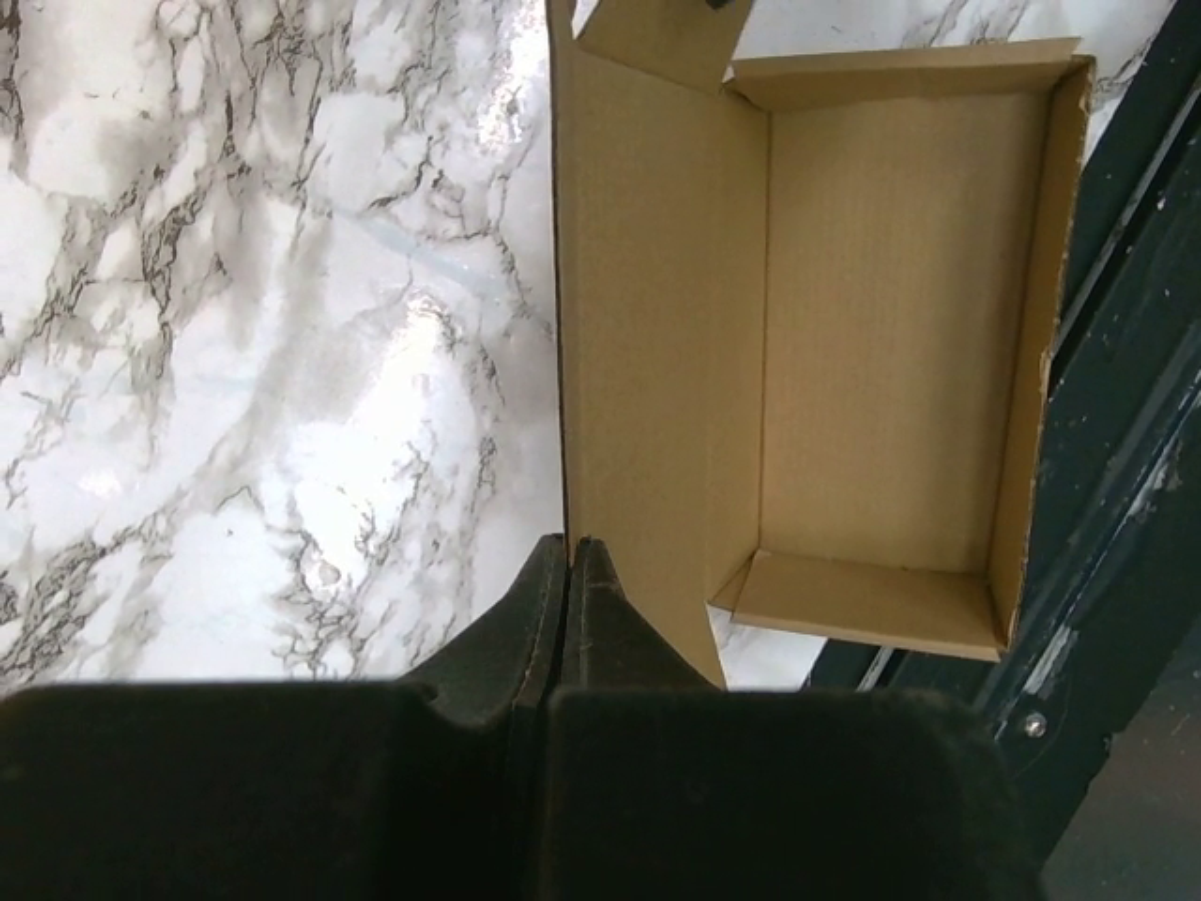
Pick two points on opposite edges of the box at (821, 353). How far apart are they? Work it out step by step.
Actual span: about 18.4 cm
Opposite edges: (821, 57), (821, 633)
Apparent span = 633 - 57 = 576 px
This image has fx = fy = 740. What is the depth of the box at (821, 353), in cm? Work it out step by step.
Depth = focal length * actual span / apparent span = 740 * 18.4 / 576 = 23.6 cm
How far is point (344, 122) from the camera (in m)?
0.26
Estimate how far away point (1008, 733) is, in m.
0.34
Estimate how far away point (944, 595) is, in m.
0.26
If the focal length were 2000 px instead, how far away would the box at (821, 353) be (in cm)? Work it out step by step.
Depth = focal length * actual span / apparent span = 2000 * 18.4 / 576 = 63.9 cm
